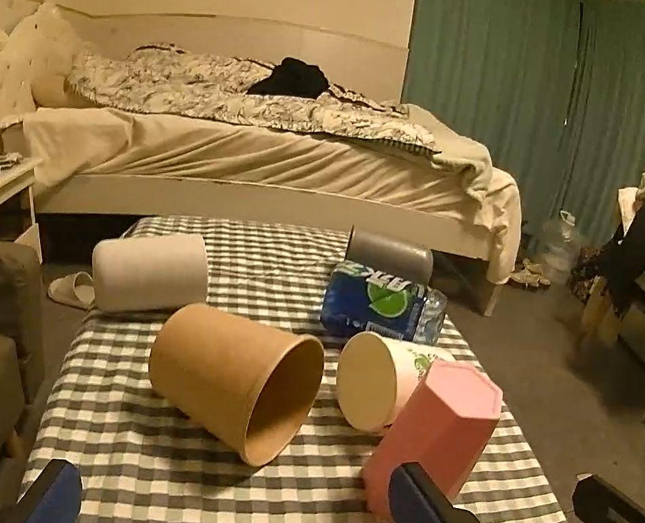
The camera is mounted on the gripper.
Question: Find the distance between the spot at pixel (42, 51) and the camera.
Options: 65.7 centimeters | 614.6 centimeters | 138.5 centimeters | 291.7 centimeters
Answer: 138.5 centimeters

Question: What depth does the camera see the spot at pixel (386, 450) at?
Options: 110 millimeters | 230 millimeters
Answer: 230 millimeters

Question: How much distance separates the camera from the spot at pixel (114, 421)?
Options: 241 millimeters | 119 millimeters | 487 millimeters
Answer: 241 millimeters

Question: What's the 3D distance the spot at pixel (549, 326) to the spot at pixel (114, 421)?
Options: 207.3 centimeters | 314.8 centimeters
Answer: 207.3 centimeters

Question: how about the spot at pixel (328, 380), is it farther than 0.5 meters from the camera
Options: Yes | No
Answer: No

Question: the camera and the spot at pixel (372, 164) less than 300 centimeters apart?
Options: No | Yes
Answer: Yes

